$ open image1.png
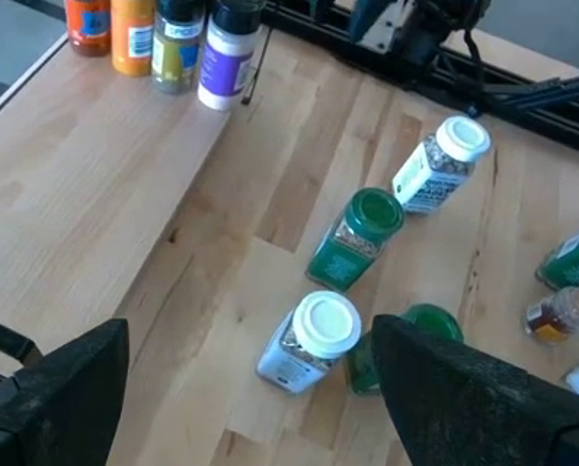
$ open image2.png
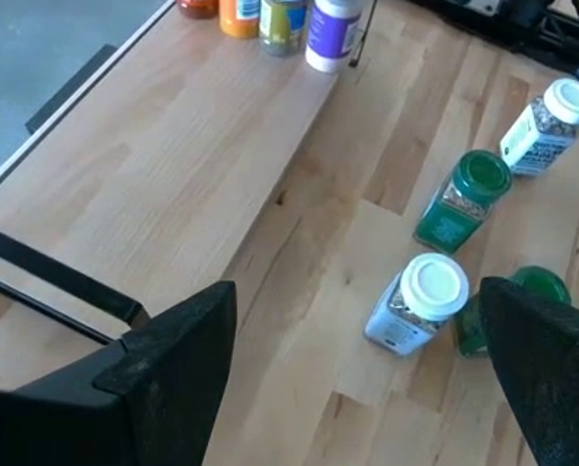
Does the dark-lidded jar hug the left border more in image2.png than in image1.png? no
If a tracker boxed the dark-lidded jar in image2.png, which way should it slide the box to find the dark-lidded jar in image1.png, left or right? left
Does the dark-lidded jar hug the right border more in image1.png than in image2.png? no
